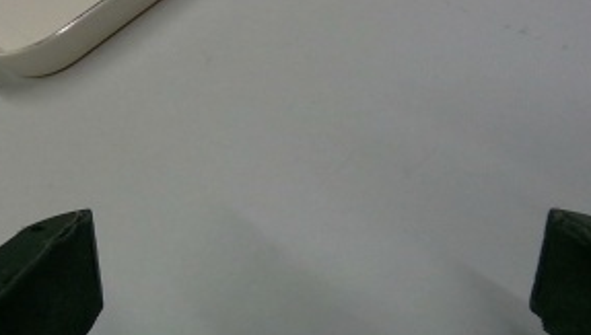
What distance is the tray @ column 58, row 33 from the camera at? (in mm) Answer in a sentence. The depth is 178 millimetres.
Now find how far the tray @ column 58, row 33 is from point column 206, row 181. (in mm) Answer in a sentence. It comes to 95 millimetres.
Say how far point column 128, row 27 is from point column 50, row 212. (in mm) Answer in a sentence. I'd say 99 millimetres.
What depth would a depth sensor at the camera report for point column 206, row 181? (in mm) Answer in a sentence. The depth is 146 millimetres.
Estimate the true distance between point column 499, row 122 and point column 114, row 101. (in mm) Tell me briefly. ~141 millimetres
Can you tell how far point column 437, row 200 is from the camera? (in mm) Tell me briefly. Around 130 millimetres.
